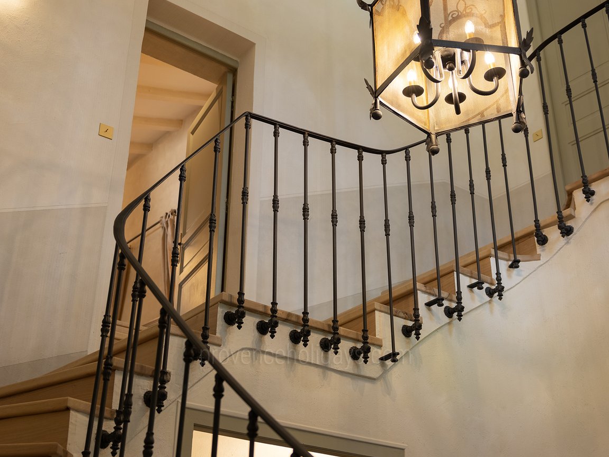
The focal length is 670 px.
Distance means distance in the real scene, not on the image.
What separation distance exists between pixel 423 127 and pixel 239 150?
213cm

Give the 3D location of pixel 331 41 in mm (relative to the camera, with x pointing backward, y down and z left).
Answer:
(-5446, -1507, -220)

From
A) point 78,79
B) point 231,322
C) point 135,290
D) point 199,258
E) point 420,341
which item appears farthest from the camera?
point 199,258

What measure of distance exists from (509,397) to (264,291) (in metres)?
1.64

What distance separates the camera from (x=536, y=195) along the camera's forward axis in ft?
18.0

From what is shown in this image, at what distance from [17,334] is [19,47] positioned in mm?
1650

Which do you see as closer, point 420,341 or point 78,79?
point 420,341

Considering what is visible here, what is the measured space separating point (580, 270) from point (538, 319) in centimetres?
33

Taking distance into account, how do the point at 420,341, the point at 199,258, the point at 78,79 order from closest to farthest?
the point at 420,341 → the point at 78,79 → the point at 199,258

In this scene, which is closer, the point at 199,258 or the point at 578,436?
the point at 578,436

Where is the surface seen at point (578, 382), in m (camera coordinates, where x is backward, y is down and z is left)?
(-3.36, 0.77, -1.37)

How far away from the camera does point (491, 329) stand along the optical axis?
11.5ft

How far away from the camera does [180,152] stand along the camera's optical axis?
7269 millimetres

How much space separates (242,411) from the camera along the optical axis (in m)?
2.82

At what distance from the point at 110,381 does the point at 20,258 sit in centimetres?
144

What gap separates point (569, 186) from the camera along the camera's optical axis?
146 inches

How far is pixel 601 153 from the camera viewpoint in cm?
514

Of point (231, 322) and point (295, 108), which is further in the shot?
point (295, 108)

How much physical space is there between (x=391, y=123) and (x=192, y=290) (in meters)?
2.15

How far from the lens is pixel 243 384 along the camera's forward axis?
2795 millimetres

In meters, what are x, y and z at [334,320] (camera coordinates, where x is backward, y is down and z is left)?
(-3.03, 0.41, -0.14)

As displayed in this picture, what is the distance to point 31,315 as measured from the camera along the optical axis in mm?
3526

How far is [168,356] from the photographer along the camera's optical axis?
2.63 metres
